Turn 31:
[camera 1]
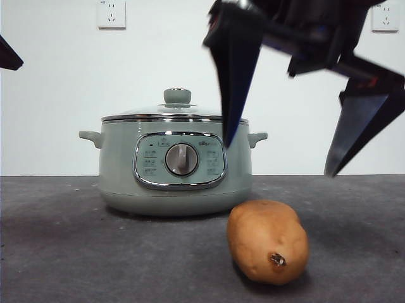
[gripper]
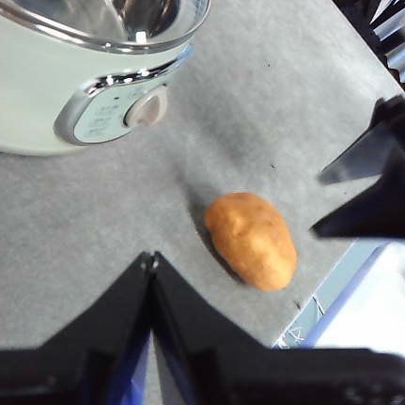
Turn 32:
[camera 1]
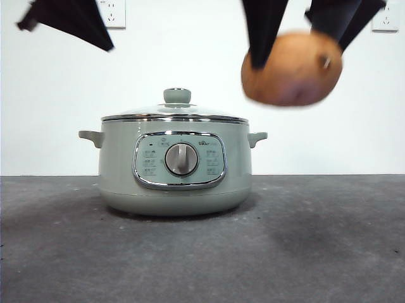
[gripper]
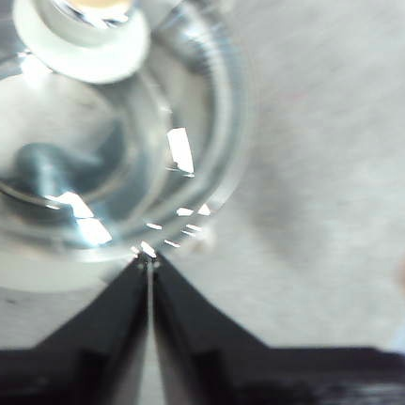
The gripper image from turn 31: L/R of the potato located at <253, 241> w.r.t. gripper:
Right.
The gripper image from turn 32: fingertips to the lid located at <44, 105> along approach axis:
26 centimetres.
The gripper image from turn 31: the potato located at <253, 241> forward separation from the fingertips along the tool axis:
21 centimetres.
